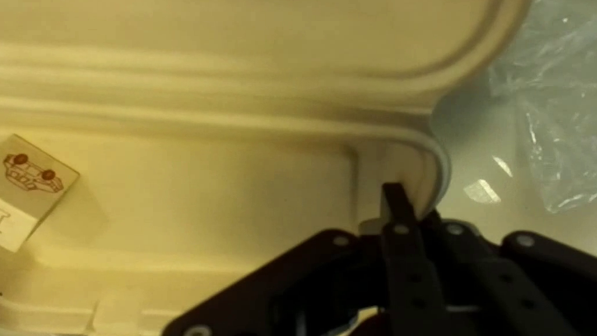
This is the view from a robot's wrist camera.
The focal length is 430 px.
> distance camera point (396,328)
~0.078 m
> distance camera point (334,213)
~0.212 m
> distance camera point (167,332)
~0.087 m
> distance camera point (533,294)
~0.088 m
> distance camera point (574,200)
~0.282 m
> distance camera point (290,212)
~0.215 m
